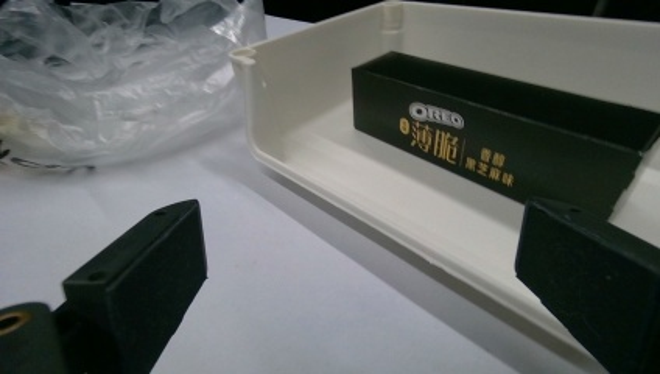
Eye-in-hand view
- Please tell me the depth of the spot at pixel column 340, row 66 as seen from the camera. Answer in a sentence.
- The distance between the lens and the spot at pixel column 340, row 66 is 312 millimetres.
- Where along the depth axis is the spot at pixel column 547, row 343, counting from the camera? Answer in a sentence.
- The distance between the lens and the spot at pixel column 547, row 343 is 146 millimetres.
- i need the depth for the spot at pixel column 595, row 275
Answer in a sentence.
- Looking through the camera, the spot at pixel column 595, row 275 is about 69 millimetres away.
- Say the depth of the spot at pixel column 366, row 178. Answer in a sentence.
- The spot at pixel column 366, row 178 has a depth from the camera of 245 millimetres.
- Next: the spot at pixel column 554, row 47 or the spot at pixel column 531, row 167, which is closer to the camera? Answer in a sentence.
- Comparing how far the spot at pixel column 554, row 47 and the spot at pixel column 531, row 167 are from the camera, the nearer is the spot at pixel column 531, row 167.
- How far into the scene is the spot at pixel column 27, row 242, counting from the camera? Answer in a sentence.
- The distance between the lens and the spot at pixel column 27, row 242 is 216 millimetres.
